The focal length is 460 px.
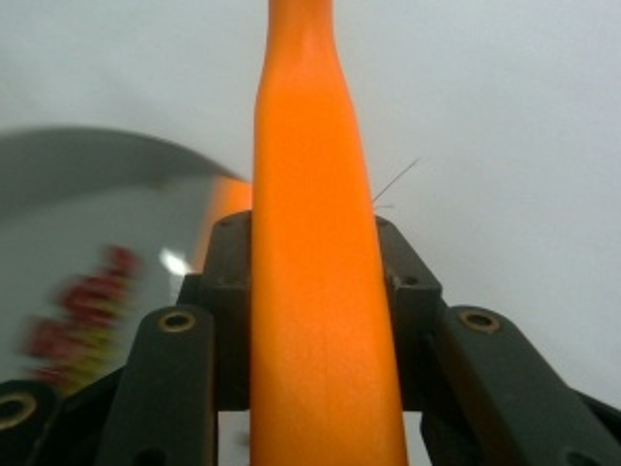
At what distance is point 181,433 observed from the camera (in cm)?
4.9

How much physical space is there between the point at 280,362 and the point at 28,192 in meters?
0.17

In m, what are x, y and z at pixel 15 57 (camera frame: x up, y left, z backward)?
(0.107, 0.179, -0.256)

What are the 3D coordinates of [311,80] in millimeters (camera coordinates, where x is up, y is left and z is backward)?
(34, 0, -102)

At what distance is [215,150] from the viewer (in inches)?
8.45

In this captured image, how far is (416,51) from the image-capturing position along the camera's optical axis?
251mm

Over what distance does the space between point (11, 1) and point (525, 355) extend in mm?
367

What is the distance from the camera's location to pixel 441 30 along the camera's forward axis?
0.26 meters

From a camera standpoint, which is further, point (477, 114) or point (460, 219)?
point (477, 114)

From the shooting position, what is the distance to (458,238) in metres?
0.19

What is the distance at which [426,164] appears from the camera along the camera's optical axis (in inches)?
8.20

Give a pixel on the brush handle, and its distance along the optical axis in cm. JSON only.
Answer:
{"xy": [309, 183], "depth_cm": 8.8}

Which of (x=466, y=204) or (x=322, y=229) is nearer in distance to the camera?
(x=322, y=229)

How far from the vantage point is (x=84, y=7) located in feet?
0.93

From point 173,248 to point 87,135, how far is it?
6.6 cm

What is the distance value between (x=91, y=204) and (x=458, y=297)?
0.522ft

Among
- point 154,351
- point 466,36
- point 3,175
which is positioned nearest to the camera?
point 154,351

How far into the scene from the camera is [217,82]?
0.788ft
